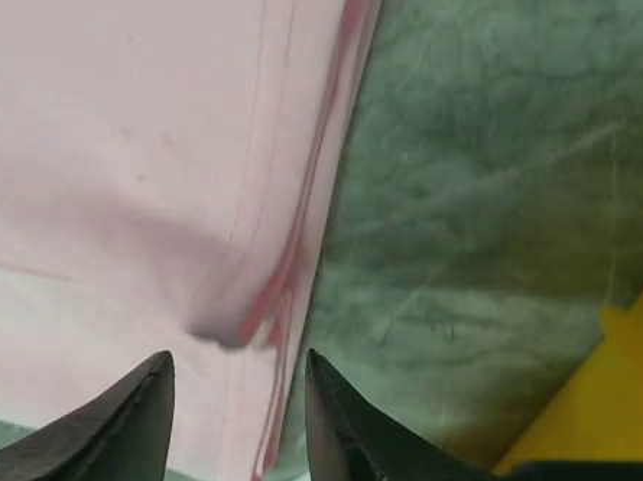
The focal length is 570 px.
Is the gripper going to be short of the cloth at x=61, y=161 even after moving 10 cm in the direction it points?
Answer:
no
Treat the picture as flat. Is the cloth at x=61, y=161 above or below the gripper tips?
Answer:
above
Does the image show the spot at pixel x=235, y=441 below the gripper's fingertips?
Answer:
yes
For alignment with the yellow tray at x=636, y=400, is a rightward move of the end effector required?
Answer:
yes
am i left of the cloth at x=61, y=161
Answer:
no
